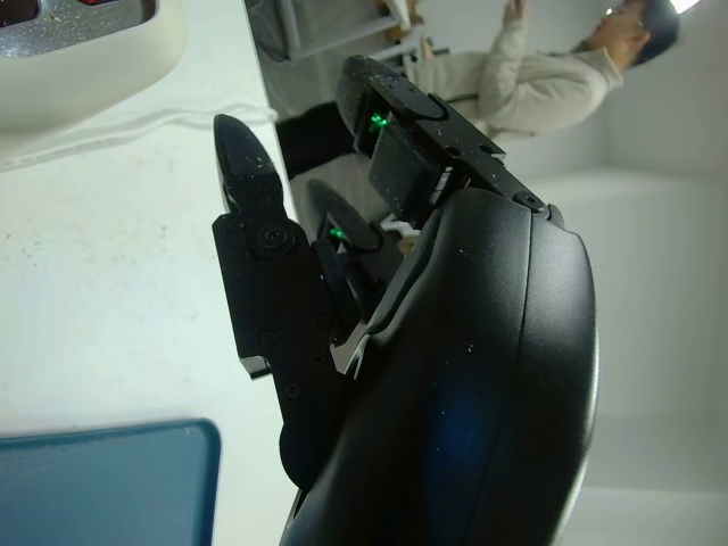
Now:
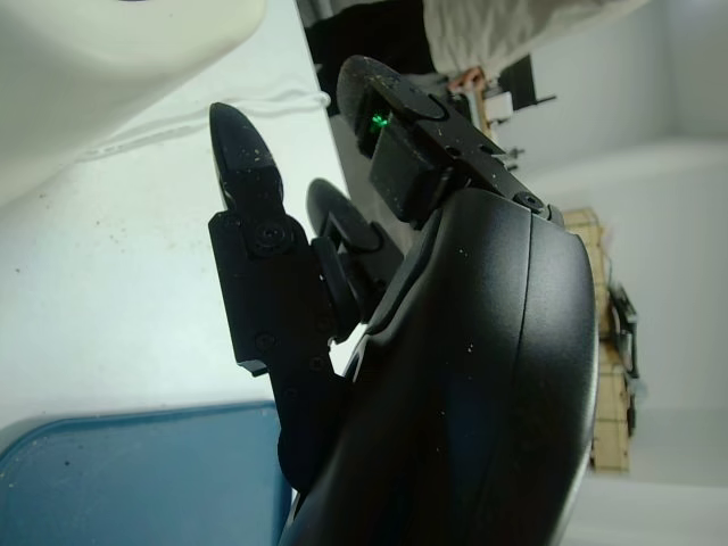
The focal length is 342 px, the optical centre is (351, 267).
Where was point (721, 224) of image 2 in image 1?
[641, 249]
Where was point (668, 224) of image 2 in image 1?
[595, 247]
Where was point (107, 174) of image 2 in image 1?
[22, 185]
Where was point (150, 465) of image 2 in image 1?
[57, 488]
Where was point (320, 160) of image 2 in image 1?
hidden
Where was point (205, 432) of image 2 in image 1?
[119, 454]
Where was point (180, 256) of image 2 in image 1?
[100, 271]
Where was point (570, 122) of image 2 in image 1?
[514, 148]
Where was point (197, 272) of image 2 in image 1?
[119, 287]
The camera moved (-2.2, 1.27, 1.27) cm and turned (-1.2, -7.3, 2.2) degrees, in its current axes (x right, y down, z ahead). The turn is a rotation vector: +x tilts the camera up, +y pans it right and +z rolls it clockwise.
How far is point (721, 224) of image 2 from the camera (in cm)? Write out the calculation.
Same point in image 1: (641, 249)
Lens distortion: too large to triangulate
Estimated depth ≈ 261.1 cm
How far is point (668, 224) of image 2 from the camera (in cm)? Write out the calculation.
Same point in image 1: (595, 247)
Lens distortion: small
Corrected for the turn = (595, 247) rotated by (1.2, 7.3, -2.2) degrees = (667, 226)
Disparity in y = 226 − 224 = 2 px, too small to triangulate
Estimated depth ≈ 277.1 cm
